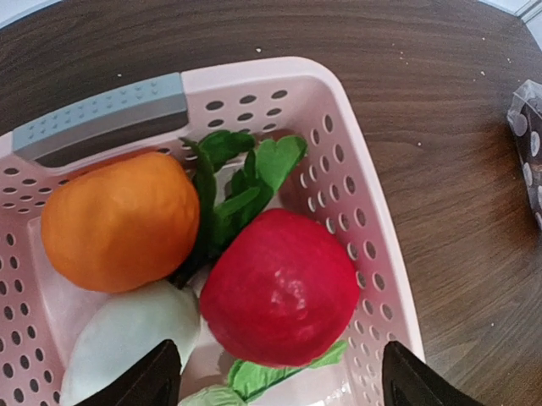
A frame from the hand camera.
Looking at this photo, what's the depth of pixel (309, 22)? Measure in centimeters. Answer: Close to 21.9 centimeters.
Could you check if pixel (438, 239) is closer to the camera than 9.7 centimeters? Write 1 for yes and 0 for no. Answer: 0
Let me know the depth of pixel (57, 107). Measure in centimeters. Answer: 16.5 centimeters or so.
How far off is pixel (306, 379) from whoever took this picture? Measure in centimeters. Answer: Its depth is about 16.9 centimeters.
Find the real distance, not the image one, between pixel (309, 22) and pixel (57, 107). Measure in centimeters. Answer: 22.6 centimeters or so.
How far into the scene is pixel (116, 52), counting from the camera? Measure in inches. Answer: The depth is 7.1 inches.
